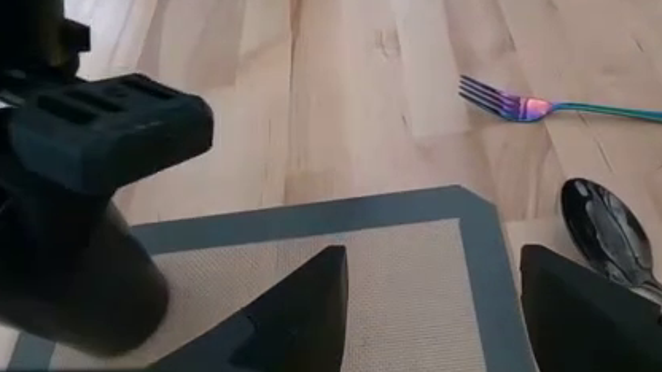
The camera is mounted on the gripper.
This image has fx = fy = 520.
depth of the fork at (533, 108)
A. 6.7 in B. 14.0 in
B.
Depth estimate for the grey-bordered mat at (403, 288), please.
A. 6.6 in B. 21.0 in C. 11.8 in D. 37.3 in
C.
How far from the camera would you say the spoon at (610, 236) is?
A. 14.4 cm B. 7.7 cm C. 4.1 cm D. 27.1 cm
D.
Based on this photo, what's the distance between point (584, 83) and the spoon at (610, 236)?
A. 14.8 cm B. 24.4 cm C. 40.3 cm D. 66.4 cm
A.
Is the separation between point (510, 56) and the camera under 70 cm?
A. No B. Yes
B.
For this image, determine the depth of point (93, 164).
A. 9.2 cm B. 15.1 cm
B.
